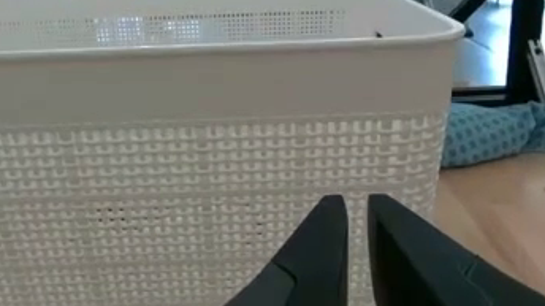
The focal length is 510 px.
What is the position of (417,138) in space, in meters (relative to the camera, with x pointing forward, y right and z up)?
(0.163, 0.047, 0.005)

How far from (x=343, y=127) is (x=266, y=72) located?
0.030m

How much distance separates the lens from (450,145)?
576mm

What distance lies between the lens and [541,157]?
592mm

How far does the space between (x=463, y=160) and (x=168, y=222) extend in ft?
1.569

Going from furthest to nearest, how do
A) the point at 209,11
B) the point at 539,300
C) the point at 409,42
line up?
the point at 209,11 → the point at 409,42 → the point at 539,300

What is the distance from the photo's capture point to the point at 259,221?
17.5cm

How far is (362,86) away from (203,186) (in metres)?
0.060

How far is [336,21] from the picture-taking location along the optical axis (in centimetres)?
40.4

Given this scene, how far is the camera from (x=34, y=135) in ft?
0.522

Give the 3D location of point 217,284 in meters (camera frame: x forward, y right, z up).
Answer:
(0.187, -0.019, -0.046)

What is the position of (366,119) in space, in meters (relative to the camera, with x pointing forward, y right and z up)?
(0.159, 0.030, 0.011)

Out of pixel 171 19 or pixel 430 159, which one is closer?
pixel 430 159

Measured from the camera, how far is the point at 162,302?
0.189 m

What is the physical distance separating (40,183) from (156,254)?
0.144 feet

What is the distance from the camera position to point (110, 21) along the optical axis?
16.62 inches

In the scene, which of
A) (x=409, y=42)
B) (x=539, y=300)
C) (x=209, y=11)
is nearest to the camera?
(x=539, y=300)

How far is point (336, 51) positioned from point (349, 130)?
27mm

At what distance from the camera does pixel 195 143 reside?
0.161m

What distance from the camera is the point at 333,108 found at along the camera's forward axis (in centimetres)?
15.7

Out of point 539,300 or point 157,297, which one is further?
point 157,297

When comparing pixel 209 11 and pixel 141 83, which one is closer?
pixel 141 83
